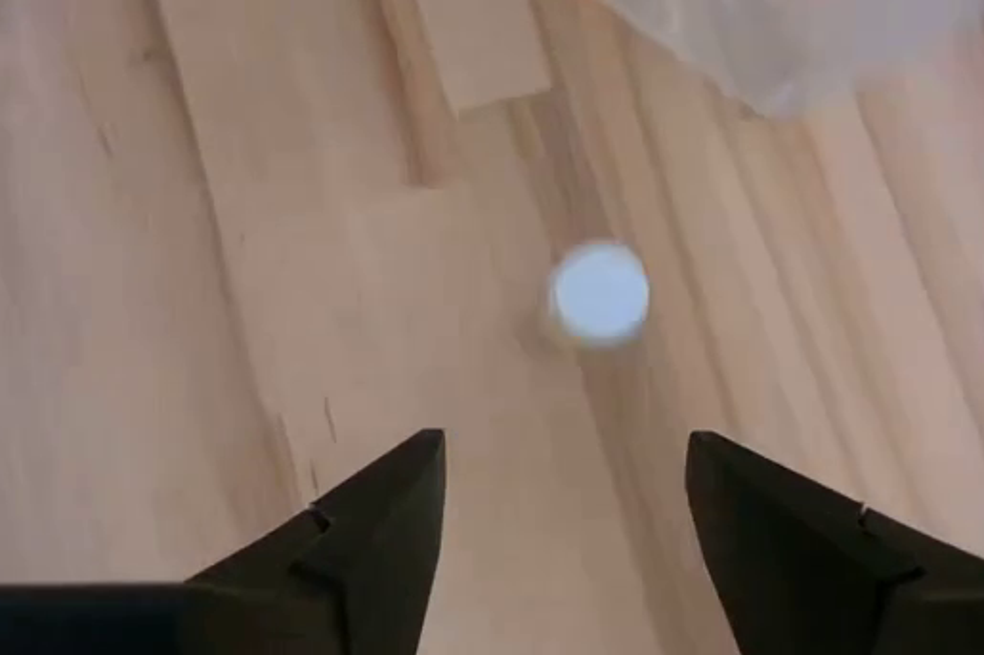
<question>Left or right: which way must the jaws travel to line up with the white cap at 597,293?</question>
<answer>Right, that's it.</answer>
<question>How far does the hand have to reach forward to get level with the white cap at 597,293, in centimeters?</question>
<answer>Roughly 7.0 centimeters ahead of the tips.</answer>
